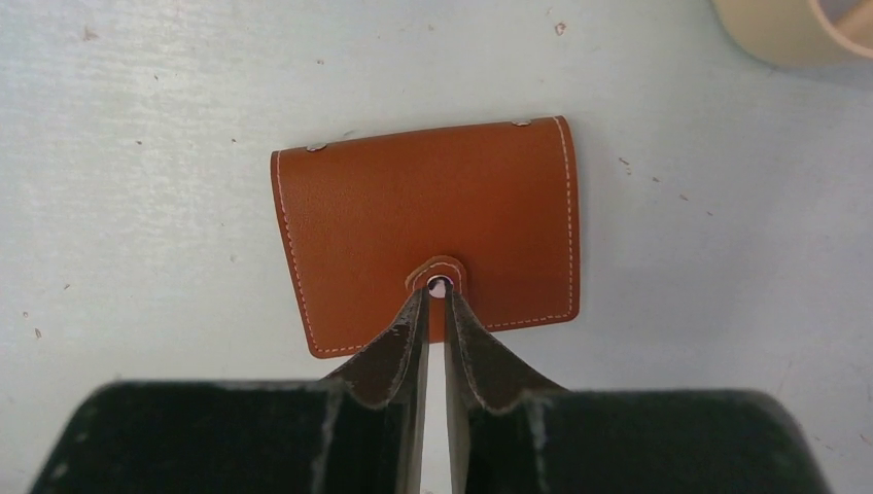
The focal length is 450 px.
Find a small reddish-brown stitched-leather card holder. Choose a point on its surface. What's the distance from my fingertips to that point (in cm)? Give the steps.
Where the fingertips would meet: pixel (435, 297), depth ≈ 14.9 cm
Small reddish-brown stitched-leather card holder: pixel (408, 206), depth ≈ 15.4 cm
Forward = object depth − fingertip depth = 15.4 − 14.9 = 0.5 cm
Right of the fingertips ≈ -0.9 cm
Down from the fingertips ≈ -3.1 cm
Total distance = √(forward² + right² + down²) = √(0.5² + (-0.9)² + (-3.1)²) = 3.3 cm
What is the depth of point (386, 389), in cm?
7.1
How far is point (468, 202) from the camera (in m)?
0.155
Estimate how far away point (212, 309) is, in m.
0.181
